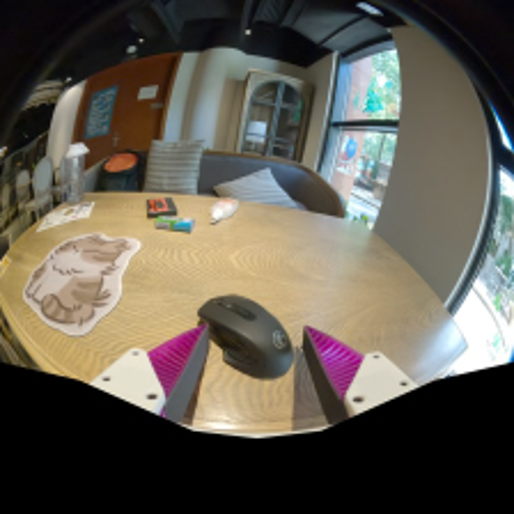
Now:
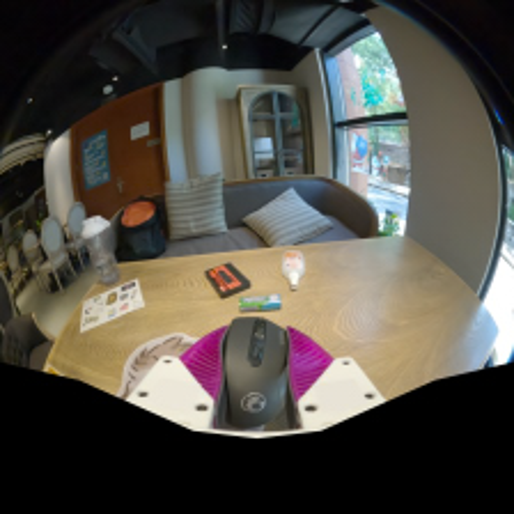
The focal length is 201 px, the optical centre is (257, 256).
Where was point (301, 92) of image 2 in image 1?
[309, 89]
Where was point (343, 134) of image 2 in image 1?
[336, 134]
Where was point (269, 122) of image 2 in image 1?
[269, 109]
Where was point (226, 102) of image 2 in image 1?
[234, 82]
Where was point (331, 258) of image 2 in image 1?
[267, 214]
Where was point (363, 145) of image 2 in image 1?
[353, 147]
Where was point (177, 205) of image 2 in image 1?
[157, 161]
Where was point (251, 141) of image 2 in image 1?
[246, 122]
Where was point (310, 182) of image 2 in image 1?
[288, 167]
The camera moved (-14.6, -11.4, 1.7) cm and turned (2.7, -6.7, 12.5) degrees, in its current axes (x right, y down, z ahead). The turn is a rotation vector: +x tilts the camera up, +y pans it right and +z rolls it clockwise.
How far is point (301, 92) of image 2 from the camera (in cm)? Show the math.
Same point in image 1: (309, 89)
Lens distortion: too large to triangulate
Estimated depth: about 174.7 cm
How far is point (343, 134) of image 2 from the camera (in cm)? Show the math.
Same point in image 1: (336, 134)
Lens distortion: too large to triangulate
Estimated depth: about 168.7 cm
